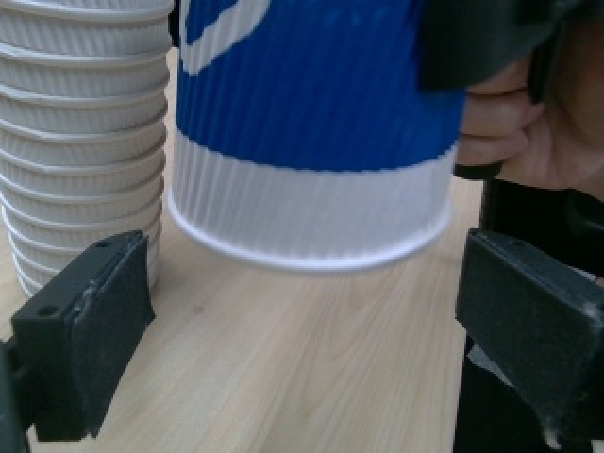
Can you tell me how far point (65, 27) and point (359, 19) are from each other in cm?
10.7

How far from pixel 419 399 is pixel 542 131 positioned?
148 millimetres

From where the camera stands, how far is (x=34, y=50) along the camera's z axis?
0.129 metres

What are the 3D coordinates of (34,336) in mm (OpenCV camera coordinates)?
(-41, 17, 59)

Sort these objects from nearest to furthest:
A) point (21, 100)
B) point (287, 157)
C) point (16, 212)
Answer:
point (287, 157) < point (21, 100) < point (16, 212)

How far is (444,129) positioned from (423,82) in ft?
0.053

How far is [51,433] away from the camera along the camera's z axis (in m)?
0.064

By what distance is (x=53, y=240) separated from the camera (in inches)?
6.97

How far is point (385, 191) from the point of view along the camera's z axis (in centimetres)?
9.2

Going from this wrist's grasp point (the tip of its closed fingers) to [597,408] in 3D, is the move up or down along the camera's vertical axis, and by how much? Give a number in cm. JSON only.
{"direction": "down", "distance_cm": 2.2}

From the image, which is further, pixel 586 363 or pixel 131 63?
pixel 131 63

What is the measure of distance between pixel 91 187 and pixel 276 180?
0.372ft

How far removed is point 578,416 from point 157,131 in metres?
0.171

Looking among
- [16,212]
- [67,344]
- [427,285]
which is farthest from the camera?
[427,285]

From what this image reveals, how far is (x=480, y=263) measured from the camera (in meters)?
0.093

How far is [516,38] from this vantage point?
84 millimetres

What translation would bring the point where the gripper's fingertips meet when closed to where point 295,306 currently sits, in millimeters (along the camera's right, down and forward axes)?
(-4, 43, 143)

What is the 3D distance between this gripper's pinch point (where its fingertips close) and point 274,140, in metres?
0.038

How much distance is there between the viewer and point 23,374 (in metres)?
0.059

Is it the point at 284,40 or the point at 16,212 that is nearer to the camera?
the point at 284,40

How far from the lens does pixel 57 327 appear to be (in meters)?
0.059

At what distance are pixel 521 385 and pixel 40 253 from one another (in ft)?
0.638

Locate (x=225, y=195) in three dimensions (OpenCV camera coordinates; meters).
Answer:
(-0.018, -0.007, 0.094)

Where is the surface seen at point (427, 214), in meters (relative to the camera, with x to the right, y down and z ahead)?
(0.030, -0.003, 0.104)

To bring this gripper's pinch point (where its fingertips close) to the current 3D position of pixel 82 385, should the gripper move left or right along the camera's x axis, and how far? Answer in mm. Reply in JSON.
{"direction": "left", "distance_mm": 35}

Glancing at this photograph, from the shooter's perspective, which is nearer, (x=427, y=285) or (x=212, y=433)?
(x=212, y=433)

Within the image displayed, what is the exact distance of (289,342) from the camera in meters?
0.234
